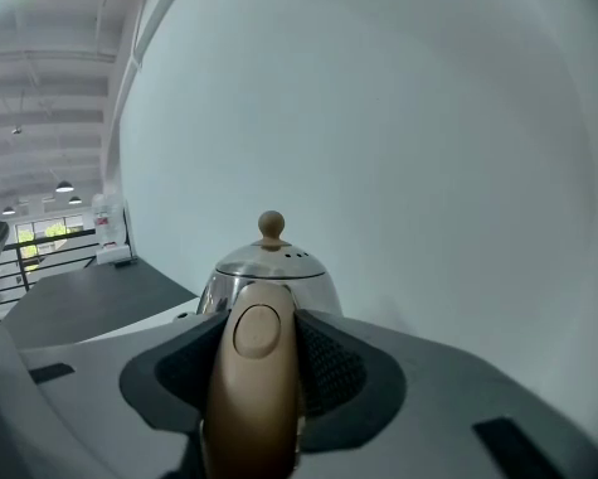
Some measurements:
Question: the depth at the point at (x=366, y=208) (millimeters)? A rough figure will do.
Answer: The point at (x=366, y=208) appears at a camera distance of 224 mm.

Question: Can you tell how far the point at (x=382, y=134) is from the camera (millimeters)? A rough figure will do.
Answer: The distance between the lens and the point at (x=382, y=134) is 192 mm.

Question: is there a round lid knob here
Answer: Yes

